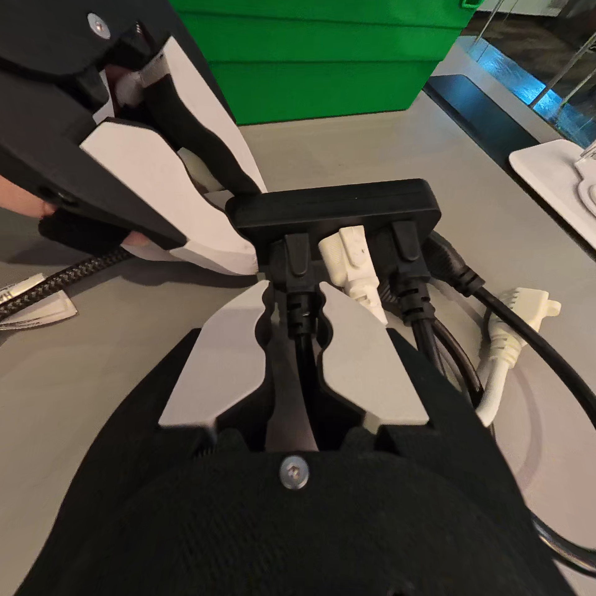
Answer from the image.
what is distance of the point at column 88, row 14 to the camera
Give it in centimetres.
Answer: The depth is 7.2 cm.
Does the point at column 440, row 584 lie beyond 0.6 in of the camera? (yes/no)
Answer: yes
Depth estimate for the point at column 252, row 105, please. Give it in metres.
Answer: Looks like 0.222 m.
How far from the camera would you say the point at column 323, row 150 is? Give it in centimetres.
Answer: The camera is 24.7 cm from the point at column 323, row 150.
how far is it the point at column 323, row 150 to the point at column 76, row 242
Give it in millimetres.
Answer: About 224 mm apart.
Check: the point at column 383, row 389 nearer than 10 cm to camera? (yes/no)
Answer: yes
